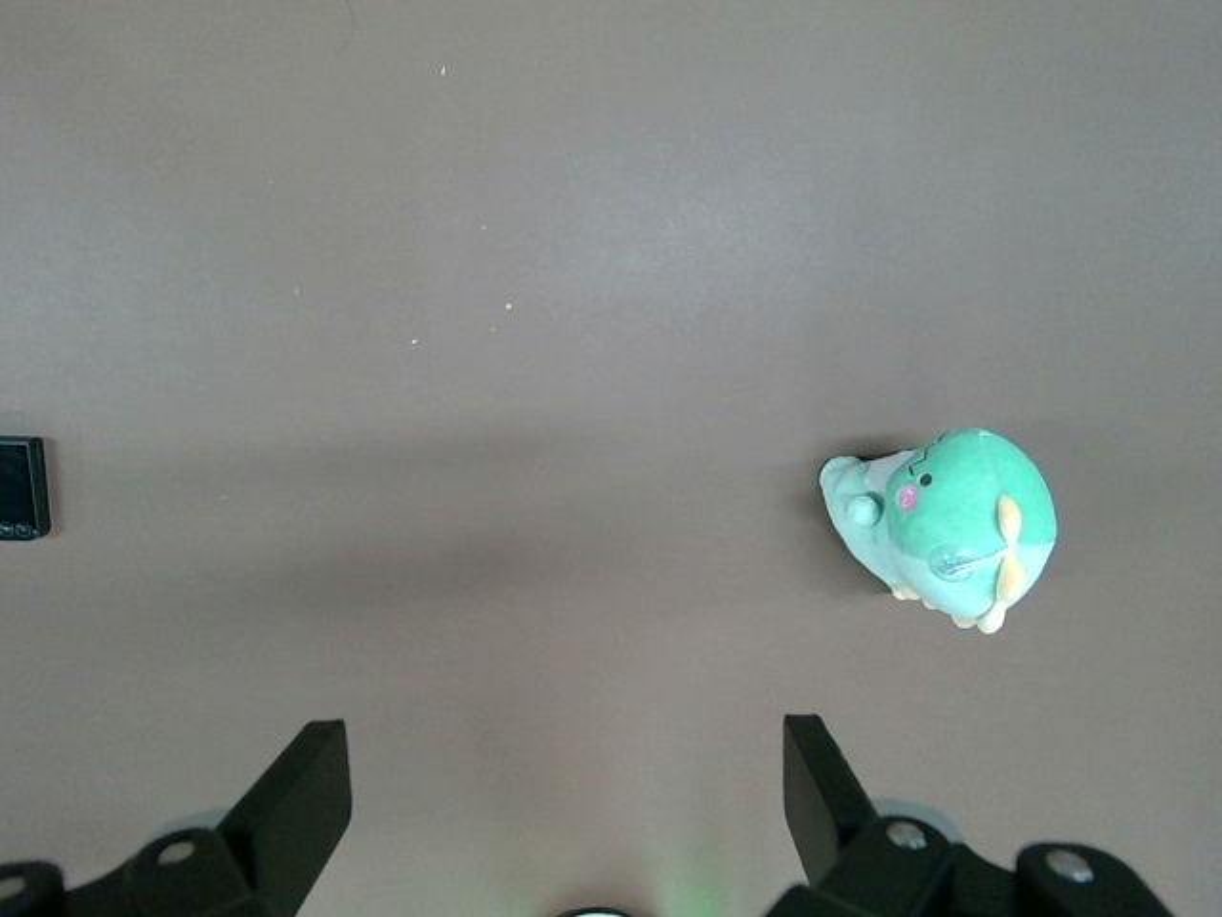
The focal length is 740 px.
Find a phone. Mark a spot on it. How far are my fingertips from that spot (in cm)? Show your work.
Where the fingertips would meet: at (567, 730), depth ≈ 16.4 cm
Phone: at (21, 490), depth ≈ 58.6 cm
Forward = object depth - fingertip depth = 58.6 - 16.4 = 42.2 cm
Right of the fingertips ≈ -46.5 cm
Down from the fingertips ≈ -3.7 cm
Total distance = √(forward² + right² + down²) = √(42.2² + (-46.5)² + (-3.7)²) = 62.9 cm
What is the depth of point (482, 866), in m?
0.68
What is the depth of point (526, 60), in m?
0.56
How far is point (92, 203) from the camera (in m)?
0.56
